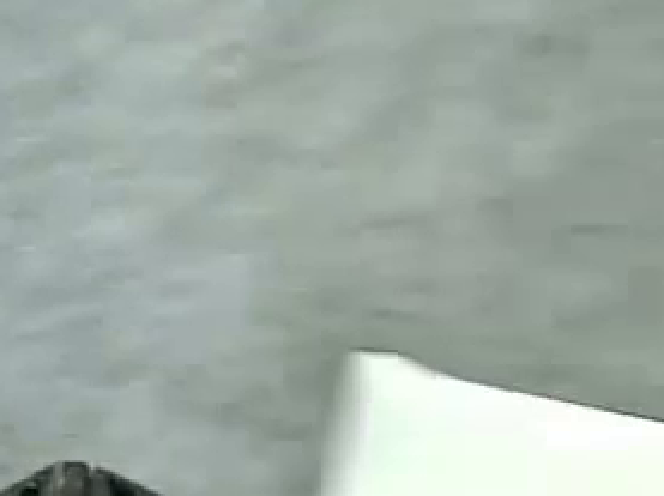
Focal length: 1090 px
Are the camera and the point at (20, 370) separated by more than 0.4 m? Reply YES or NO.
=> NO
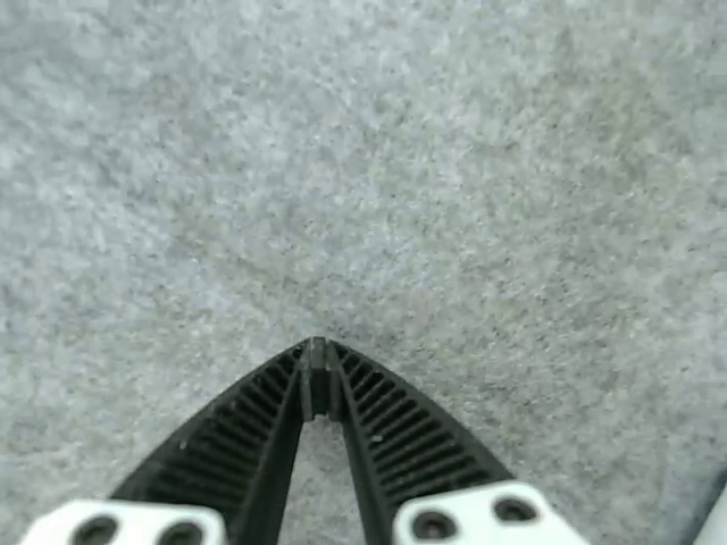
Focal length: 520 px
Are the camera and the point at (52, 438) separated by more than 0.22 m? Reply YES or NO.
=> NO
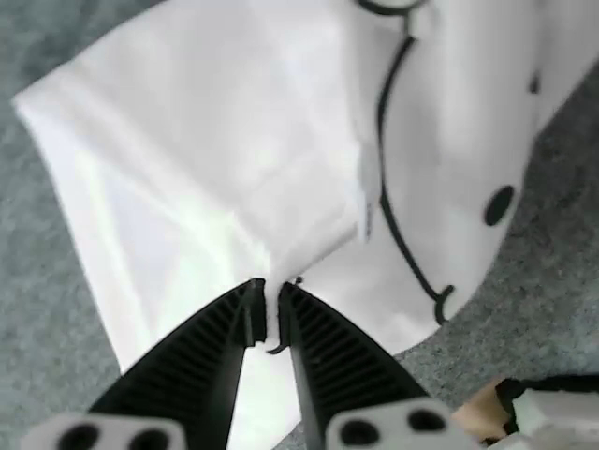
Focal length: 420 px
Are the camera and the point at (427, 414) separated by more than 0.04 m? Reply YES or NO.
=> YES
